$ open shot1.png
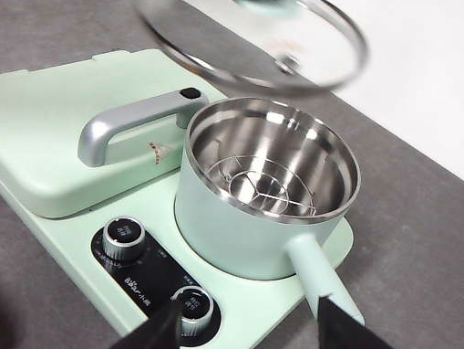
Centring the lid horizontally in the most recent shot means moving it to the right.
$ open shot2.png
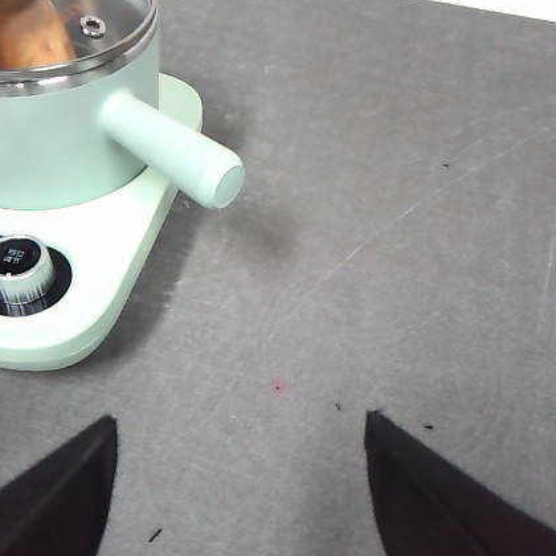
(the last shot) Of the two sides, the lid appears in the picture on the left.
